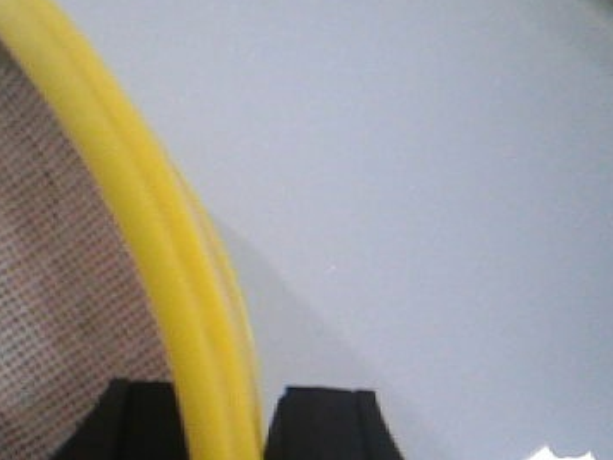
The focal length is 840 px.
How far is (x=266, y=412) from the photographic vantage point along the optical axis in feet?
0.759

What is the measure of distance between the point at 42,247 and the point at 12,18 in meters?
0.071

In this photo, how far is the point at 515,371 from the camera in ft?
0.809

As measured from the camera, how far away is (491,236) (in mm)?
256

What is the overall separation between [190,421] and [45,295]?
2.97 inches

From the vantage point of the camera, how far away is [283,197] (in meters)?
0.251

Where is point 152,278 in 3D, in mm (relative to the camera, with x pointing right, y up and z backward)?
(-16, -5, -87)

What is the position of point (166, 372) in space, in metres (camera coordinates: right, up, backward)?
(-0.025, -0.026, -0.150)

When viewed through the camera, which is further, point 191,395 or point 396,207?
point 396,207

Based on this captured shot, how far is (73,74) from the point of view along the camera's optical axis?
0.089 meters

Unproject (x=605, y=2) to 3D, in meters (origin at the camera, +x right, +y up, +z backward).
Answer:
(0.094, 0.072, -0.280)

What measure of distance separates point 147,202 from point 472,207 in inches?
7.18

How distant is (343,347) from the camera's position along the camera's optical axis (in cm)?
24.2

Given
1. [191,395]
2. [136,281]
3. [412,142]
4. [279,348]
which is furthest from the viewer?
[412,142]

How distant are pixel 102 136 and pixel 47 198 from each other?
70 millimetres

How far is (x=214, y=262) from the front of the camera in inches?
3.74

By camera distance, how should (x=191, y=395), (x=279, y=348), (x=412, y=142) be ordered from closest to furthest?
1. (x=191, y=395)
2. (x=279, y=348)
3. (x=412, y=142)

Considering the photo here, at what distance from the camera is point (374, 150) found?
25.8 cm

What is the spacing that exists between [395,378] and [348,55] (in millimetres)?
99

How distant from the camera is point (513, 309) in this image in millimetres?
251

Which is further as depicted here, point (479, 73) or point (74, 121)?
point (479, 73)

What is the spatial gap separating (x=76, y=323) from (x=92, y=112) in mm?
73

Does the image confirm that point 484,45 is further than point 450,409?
Yes
